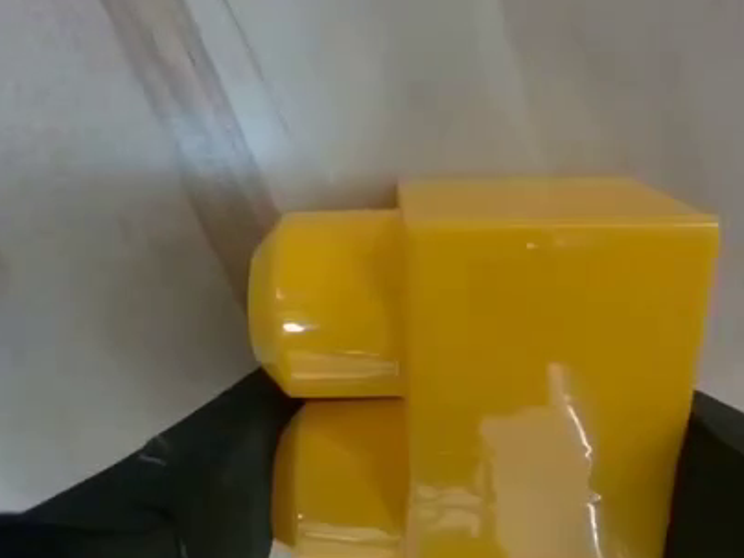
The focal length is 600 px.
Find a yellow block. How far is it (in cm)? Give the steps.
Location: (558, 266)
Endpoints: (408, 403), (690, 399)
Size in the image = sqrt((690 - 408)^2 + (403 - 399)^2) = 282 px
Real size ≈ 3.7 cm
Distance = focal length * real size / size in the image = 600 * 3.7 / 282 = 7.9 cm
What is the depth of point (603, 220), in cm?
7.2
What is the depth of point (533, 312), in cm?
7.4
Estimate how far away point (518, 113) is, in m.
0.088
